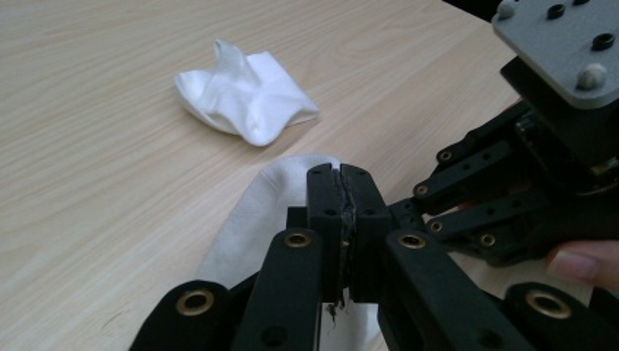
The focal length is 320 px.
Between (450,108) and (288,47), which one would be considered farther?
(288,47)

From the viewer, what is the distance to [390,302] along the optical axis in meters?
0.075

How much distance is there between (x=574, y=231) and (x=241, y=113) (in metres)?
0.189

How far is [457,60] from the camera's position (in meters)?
0.337

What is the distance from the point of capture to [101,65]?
10.08 inches

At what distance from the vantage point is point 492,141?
0.530 feet

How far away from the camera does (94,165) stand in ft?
0.646

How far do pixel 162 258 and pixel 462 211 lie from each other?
15.2cm

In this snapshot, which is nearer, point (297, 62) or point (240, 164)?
point (240, 164)

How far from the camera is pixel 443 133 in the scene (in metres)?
0.261

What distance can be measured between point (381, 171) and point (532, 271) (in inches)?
4.35

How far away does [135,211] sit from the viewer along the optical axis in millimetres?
182

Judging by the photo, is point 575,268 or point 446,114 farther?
point 446,114

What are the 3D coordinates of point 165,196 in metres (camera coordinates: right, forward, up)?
(-0.087, 0.191, -0.013)

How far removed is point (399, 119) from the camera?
26.4cm

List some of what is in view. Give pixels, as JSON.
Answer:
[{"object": "sock", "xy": [251, 220]}]

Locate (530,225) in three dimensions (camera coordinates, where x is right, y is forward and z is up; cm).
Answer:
(9.0, 12.7, -2.0)

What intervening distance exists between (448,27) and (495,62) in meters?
0.076
